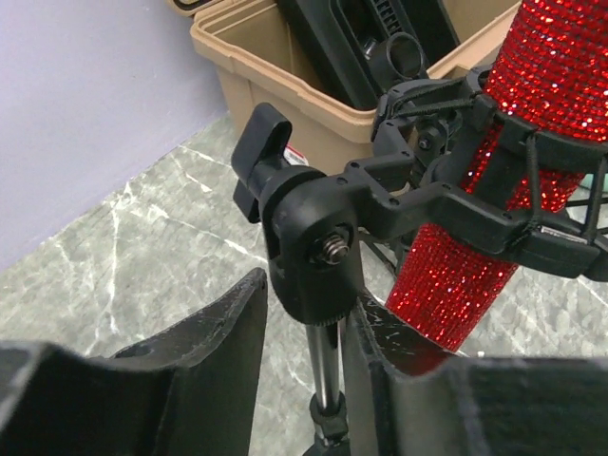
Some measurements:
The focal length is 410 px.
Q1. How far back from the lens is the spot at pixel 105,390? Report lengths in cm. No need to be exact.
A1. 4

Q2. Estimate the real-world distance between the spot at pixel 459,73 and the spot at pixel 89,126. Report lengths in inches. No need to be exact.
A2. 15

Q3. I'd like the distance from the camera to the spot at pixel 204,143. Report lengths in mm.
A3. 563

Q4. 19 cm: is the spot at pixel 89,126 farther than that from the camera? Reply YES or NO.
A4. YES

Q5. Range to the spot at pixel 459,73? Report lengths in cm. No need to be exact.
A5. 35

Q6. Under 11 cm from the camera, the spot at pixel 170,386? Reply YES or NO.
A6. YES

